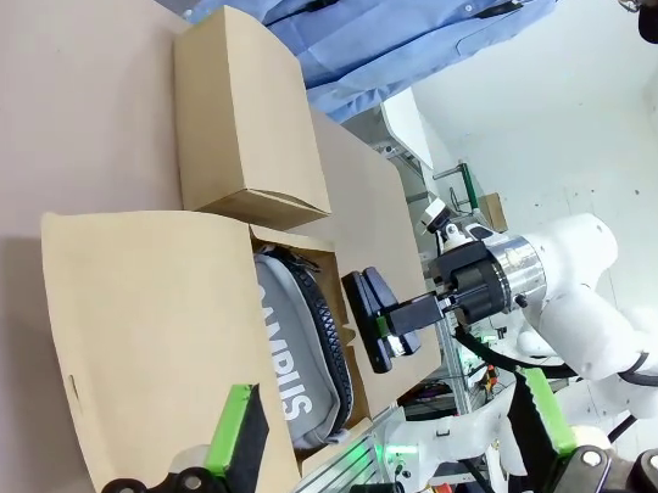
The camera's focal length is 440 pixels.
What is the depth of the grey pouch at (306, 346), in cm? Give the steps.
Actual span: about 20.7 cm
Endpoints: (286, 249), (327, 441)
Apparent span = sqrt((327 - 286)^2 + (441 - 249)^2) = 196 px
Depth = focal length * actual span / apparent span = 440 * 20.7 / 196 = 46.5 cm
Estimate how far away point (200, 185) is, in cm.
42.4
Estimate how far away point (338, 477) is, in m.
0.830
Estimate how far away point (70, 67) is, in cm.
31.3
